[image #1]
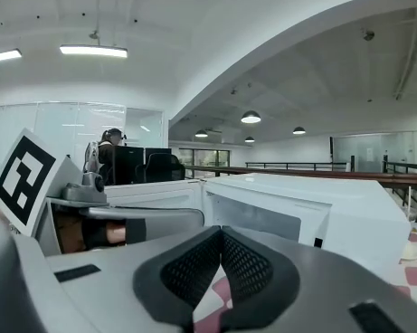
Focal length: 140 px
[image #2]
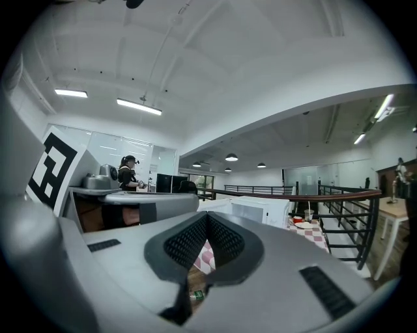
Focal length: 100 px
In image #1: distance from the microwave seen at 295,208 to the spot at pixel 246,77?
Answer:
approx 3.7 m
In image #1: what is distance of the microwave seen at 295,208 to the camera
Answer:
It's about 0.2 m away.
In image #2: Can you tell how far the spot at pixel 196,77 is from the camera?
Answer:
That's 2.1 m.
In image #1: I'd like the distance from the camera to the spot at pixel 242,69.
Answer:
It's 1.3 m away.
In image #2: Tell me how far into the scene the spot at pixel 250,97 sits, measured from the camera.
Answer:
It's 1.6 m away.
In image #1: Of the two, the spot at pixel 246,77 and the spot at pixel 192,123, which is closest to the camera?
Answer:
The spot at pixel 246,77, by the look of it.
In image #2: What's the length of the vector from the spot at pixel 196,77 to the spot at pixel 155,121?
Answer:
Just about 2.2 m.
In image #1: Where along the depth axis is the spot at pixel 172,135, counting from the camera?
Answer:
Roughly 5.4 m from the viewpoint.
